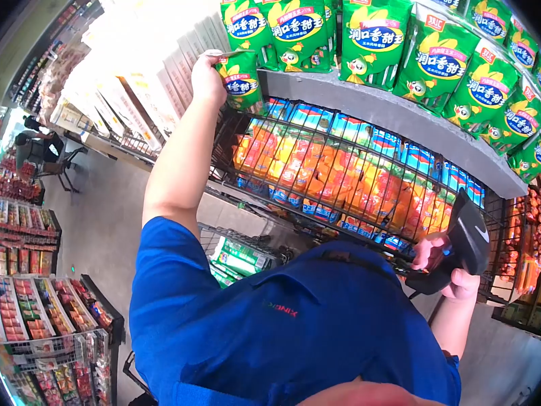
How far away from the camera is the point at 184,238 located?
9.48 inches

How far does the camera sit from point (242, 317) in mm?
182

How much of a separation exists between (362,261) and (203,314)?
285 mm

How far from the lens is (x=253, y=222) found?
145.7cm

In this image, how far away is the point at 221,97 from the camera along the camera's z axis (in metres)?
0.328

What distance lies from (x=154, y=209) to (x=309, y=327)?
0.851 feet

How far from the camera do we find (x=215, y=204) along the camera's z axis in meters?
1.505

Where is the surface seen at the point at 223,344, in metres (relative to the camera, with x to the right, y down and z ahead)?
(-0.041, 0.123, 0.148)

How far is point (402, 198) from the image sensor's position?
42.9 cm

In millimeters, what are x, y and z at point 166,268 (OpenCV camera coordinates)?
(-113, 70, 198)

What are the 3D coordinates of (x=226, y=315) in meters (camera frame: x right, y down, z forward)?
(-0.043, 0.110, 0.179)

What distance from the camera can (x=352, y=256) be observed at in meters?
0.354

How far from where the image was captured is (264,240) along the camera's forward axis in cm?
129.3

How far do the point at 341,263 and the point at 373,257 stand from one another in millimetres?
75

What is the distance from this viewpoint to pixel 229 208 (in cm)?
151.8
